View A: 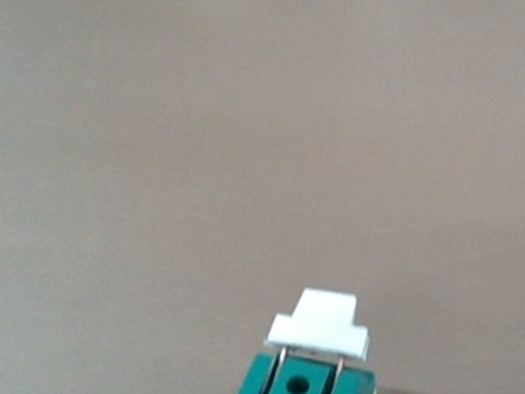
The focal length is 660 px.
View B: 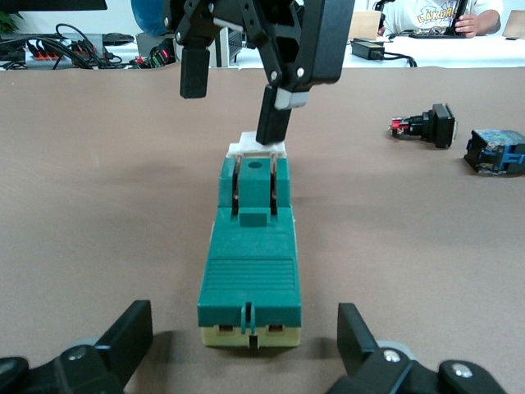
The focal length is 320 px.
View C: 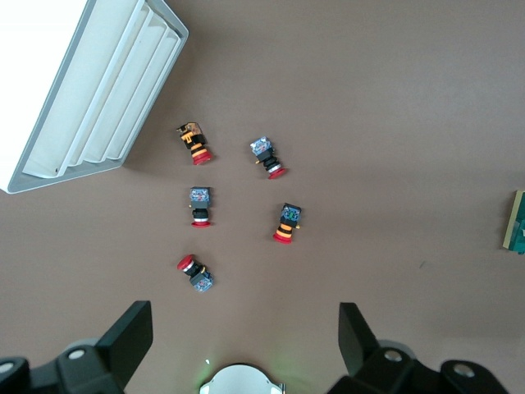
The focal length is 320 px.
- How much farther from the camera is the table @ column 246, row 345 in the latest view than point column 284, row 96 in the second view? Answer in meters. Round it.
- 0.52 metres
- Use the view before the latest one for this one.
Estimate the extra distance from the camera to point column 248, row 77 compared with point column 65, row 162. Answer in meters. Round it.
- around 0.30 metres
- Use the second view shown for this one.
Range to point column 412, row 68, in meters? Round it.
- around 0.68 metres
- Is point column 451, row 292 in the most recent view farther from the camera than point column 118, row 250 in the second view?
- yep
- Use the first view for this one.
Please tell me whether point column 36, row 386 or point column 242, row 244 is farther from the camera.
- point column 242, row 244
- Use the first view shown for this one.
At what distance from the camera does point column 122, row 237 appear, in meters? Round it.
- around 0.38 metres
